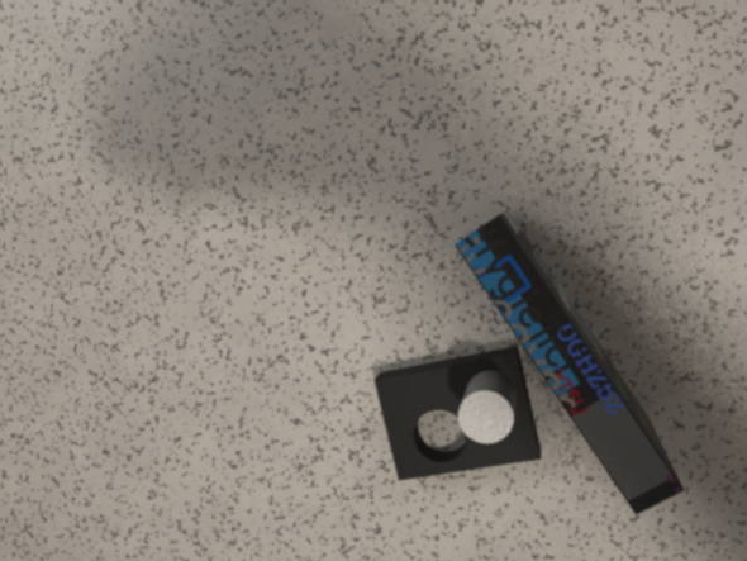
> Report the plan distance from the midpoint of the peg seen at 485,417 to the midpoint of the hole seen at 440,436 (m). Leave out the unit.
0.038
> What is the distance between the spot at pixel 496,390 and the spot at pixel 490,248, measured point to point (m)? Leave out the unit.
0.090
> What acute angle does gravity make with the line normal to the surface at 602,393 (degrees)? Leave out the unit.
0
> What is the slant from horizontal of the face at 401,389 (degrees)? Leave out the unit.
0
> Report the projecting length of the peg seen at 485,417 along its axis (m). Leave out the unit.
0.045
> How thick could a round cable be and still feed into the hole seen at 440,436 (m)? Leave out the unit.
0.031
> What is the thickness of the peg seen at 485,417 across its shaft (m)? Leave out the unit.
0.027
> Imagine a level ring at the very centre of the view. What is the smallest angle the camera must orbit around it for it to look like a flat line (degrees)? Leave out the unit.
76
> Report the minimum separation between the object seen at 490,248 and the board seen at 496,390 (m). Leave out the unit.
0.015
